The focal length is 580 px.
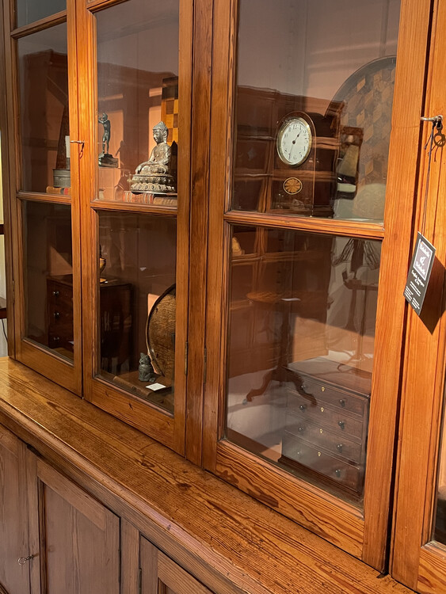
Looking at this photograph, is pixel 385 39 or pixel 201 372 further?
pixel 201 372

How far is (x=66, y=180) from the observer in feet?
5.25

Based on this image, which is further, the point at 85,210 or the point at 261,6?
the point at 85,210

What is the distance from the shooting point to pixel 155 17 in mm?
1271

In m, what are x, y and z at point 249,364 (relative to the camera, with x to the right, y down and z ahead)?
(0.05, 0.14, 1.16)

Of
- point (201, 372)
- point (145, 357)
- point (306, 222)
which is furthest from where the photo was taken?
point (145, 357)

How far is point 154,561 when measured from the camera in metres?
1.12

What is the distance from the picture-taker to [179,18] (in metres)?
1.18

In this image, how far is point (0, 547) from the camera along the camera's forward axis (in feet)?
5.67

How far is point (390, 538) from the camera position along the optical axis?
0.91m

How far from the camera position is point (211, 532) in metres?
1.05

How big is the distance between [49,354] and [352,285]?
3.58 ft

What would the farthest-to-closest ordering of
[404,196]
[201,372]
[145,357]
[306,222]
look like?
[145,357]
[201,372]
[306,222]
[404,196]

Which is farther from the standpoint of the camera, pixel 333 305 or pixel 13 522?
pixel 13 522

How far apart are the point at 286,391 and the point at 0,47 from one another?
4.54ft

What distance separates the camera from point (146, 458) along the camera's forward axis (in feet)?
4.27

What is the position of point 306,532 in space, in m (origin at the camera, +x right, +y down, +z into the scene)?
(0.15, 0.42, 1.03)

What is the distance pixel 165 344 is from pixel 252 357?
0.31 metres

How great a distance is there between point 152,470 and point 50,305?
28.0 inches

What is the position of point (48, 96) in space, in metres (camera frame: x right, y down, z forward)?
(-0.49, -0.57, 1.64)

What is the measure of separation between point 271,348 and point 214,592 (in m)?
0.44

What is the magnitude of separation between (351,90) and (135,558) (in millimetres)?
976

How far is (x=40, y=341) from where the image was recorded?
180 centimetres
